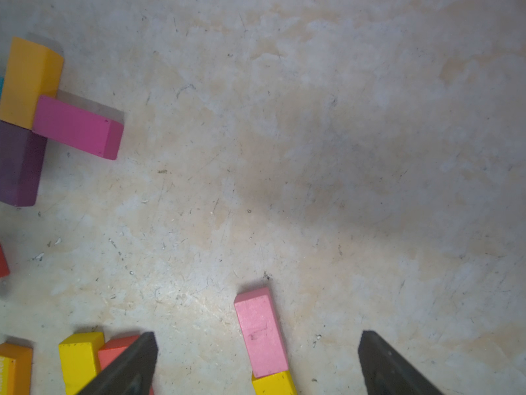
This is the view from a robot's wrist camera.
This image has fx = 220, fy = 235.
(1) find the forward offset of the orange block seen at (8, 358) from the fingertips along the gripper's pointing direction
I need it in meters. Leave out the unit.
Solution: 0.049
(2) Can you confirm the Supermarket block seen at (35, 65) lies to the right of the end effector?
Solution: No
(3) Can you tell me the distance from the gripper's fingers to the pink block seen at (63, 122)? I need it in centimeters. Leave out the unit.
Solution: 19.6
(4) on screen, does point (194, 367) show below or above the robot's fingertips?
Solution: Below
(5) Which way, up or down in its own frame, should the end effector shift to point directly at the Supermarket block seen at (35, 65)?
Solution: up
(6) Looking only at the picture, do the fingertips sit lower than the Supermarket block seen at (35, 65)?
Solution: Yes
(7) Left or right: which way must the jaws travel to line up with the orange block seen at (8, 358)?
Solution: left
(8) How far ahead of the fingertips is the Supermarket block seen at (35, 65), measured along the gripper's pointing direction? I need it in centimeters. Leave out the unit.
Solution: 12.4
